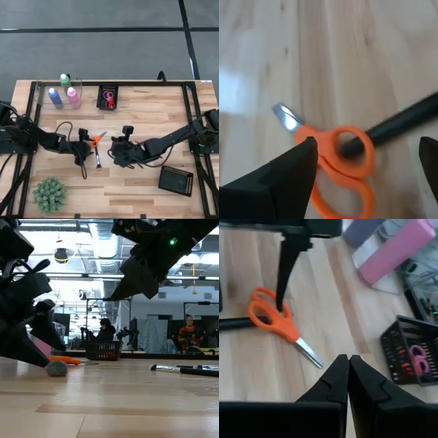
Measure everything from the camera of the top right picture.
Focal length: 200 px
To land the fingertips on the orange scissors at (338, 161), translate the gripper 2.0 cm to the left, 1.6 cm down and 0.8 cm forward.
